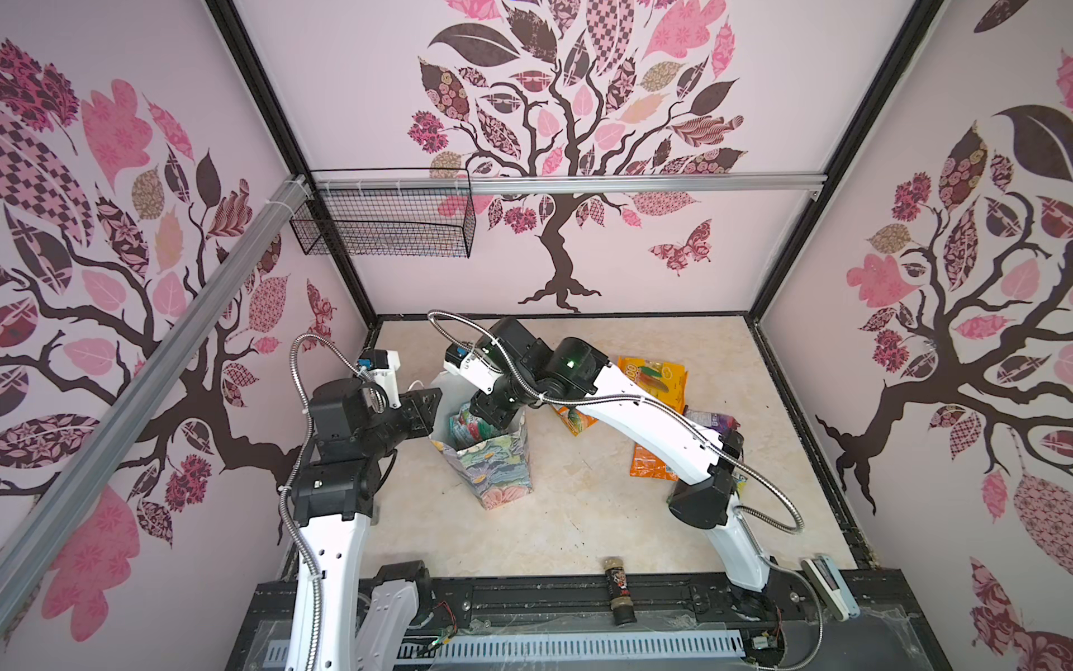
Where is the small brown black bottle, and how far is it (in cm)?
(614, 567), 76.6 cm
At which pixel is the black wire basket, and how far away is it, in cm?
(357, 209), 95.6 cm
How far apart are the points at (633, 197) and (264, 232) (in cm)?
79.8
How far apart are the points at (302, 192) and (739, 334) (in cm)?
118.6
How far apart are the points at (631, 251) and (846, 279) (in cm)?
50.2
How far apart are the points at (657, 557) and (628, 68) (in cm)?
96.0
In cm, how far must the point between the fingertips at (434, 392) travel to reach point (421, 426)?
11.0
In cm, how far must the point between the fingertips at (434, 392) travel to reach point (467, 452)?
12.0
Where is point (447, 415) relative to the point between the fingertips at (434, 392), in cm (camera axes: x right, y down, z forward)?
-0.8, 5.9, 12.6
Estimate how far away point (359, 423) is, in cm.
51.6
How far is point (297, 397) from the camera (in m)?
0.481
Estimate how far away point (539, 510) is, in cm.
86.9
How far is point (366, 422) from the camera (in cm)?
52.8
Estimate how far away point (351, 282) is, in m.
1.111
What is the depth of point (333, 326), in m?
1.056
